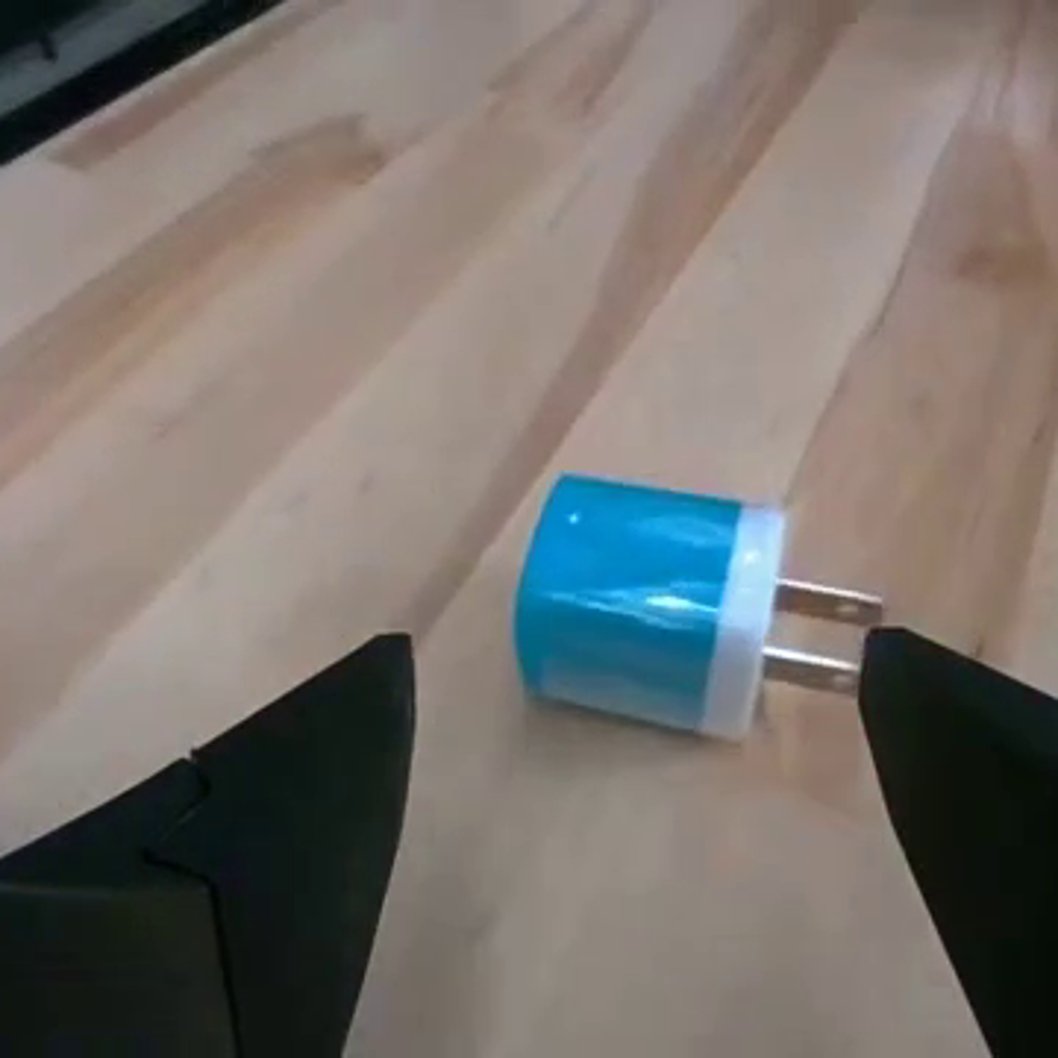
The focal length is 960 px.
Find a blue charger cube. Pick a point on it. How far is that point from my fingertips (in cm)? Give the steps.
Where the fingertips would meet: at (669, 691), depth ≈ 10.9 cm
Blue charger cube: at (648, 639), depth ≈ 12.9 cm
Ahead = object depth − fingertip depth = 12.9 − 10.9 = 2.0 cm
Right of the fingertips ≈ -0.1 cm
Down from the fingertips ≈ -0.4 cm
Distance = √(ahead² + right² + down²) = √(2.0² + (-0.1)² + (-0.4)²) = 2.0 cm
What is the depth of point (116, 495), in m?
0.18
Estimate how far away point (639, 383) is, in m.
0.20
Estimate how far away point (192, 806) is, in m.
0.07
